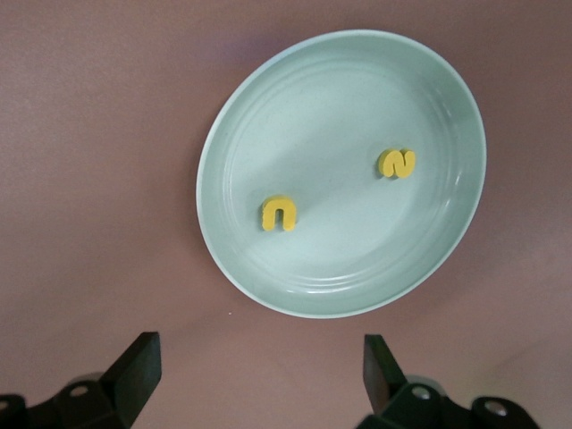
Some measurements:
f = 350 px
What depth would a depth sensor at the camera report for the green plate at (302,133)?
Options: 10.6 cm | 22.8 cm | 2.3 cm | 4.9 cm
22.8 cm
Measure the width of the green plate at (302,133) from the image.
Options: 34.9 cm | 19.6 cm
19.6 cm
